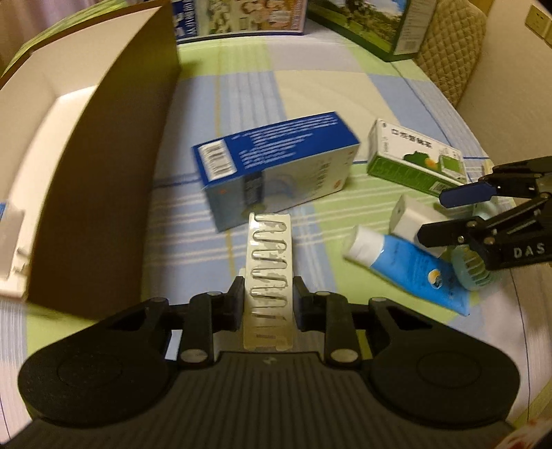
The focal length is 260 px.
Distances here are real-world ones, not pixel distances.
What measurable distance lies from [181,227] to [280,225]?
96mm

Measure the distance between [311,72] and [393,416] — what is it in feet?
1.256

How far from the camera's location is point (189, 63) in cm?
32.3

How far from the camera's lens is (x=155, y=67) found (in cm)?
20.9

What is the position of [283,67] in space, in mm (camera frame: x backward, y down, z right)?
(-325, -219, 19)

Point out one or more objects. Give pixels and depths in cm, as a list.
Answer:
- pale green round fan (470, 269): 17.3 cm
- green-white carton (414, 159): 21.9 cm
- brown box (103, 180): 13.2 cm
- checked cloth (310, 87): 30.5 cm
- blue carton (276, 165): 16.4 cm

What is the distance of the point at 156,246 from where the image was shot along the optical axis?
199mm

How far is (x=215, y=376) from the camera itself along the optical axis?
5.2 cm

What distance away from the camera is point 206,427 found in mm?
37

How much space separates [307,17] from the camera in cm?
43.6

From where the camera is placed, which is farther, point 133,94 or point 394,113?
point 394,113

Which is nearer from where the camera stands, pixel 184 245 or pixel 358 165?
pixel 184 245

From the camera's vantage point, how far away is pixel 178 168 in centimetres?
23.5

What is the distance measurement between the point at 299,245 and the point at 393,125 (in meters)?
0.164

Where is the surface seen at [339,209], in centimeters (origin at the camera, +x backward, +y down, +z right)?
(-22.5, -0.9, 6.2)

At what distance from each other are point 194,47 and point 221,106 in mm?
185

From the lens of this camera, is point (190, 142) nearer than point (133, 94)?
No

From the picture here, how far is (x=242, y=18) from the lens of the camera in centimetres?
33.8
